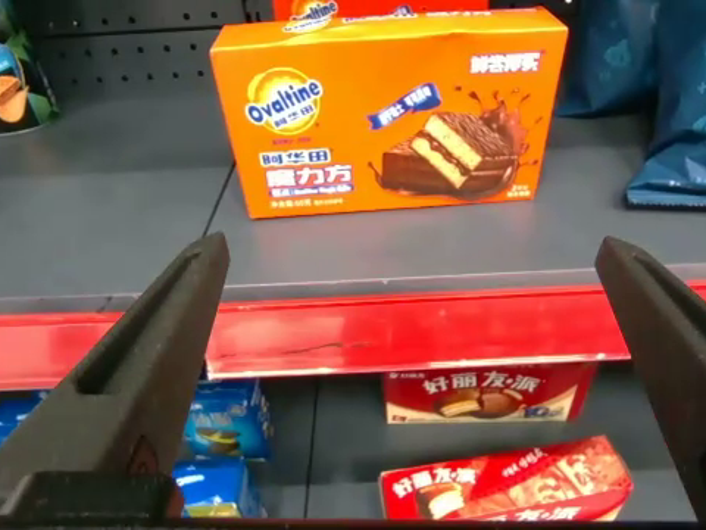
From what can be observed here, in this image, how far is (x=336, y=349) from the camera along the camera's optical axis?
26.0cm

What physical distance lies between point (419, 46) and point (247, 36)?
0.089 meters

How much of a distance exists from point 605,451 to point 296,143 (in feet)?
1.476

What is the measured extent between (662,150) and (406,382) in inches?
15.65

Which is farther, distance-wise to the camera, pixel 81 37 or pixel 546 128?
pixel 81 37

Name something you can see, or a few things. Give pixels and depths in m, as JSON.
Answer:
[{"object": "orange cake box", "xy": [384, 111], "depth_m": 0.258}]

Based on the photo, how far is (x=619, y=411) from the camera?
24.66 inches

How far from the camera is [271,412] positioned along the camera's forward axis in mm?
671

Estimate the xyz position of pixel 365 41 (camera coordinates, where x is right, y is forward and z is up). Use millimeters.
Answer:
(6, 236, 110)

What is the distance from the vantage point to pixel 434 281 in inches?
9.76

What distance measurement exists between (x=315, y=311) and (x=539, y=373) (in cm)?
42.1

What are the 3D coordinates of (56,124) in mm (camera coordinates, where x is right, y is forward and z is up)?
(-271, 453, 129)

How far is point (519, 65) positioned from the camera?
0.243 metres

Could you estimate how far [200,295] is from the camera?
0.345ft

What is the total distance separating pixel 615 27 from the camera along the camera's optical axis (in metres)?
0.356

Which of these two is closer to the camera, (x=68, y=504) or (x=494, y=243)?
(x=68, y=504)

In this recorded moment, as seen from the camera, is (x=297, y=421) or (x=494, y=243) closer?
(x=494, y=243)

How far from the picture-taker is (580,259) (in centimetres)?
24.9
